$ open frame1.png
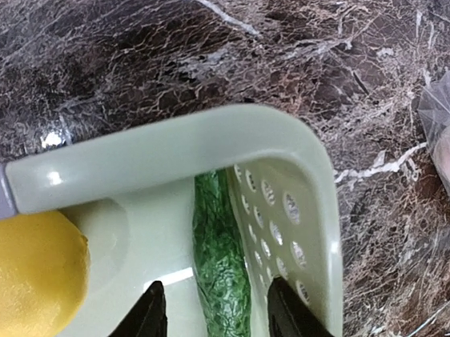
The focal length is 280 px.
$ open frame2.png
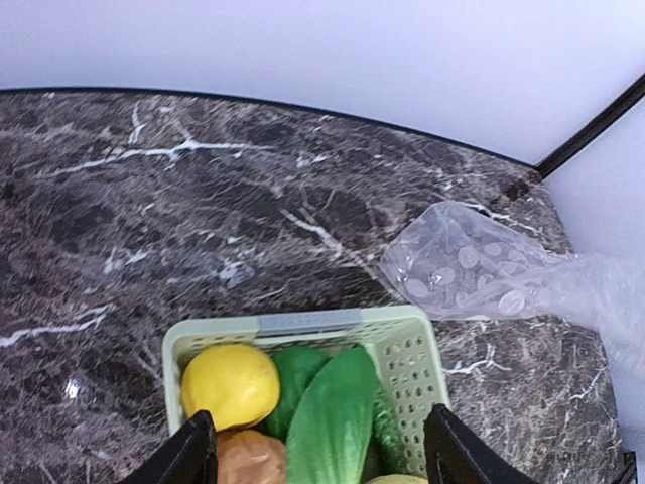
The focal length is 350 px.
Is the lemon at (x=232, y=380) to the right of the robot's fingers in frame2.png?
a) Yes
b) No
b
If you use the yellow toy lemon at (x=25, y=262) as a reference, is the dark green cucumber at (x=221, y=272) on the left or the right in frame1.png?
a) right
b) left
a
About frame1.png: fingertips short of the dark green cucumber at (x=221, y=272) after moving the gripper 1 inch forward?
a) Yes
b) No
b
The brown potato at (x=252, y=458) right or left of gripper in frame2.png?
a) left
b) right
a
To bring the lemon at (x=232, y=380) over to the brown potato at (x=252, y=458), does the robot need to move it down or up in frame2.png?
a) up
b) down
b
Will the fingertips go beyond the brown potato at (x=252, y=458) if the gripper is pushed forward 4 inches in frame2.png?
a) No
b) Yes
b
